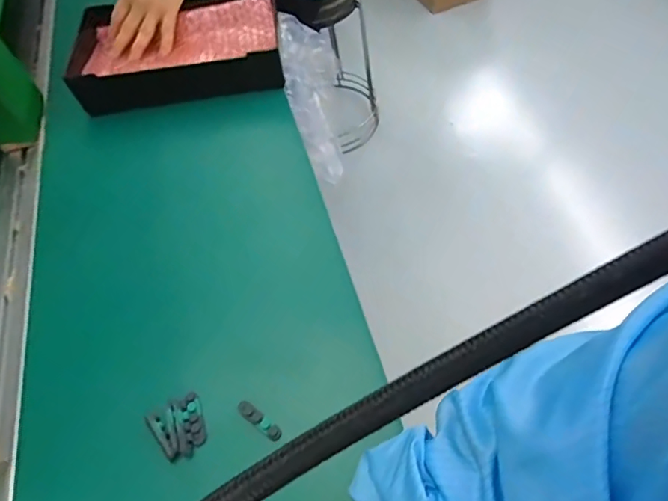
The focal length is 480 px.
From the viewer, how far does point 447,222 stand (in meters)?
1.720

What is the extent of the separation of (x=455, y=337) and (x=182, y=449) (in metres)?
1.514

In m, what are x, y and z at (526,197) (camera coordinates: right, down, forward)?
(0.721, -0.200, 1.739)

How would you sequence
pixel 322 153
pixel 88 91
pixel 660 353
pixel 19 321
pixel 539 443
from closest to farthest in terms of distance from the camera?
pixel 660 353, pixel 539 443, pixel 19 321, pixel 88 91, pixel 322 153

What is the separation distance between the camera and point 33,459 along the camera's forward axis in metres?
0.416

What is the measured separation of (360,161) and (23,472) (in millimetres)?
1368

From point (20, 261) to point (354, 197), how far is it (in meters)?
1.226

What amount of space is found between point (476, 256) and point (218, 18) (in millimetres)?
1319

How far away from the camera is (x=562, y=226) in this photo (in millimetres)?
1781

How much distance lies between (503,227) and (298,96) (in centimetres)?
109.1

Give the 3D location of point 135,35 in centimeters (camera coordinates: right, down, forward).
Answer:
(-26.2, -28.7, 67.1)

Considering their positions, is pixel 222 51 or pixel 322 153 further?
pixel 322 153

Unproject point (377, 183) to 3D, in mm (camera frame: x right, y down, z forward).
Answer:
(156, -234, 1669)

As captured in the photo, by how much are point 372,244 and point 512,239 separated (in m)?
0.520

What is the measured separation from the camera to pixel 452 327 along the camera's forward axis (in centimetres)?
177.1

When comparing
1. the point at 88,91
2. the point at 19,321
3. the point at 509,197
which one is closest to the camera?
the point at 19,321

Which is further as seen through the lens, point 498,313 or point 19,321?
point 498,313

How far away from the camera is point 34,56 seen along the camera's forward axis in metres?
0.746

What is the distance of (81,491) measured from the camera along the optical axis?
16.99 inches

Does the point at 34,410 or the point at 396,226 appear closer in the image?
the point at 34,410

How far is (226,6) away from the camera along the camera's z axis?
687 mm

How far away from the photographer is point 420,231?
1.731 meters

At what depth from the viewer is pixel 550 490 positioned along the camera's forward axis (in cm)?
22.4
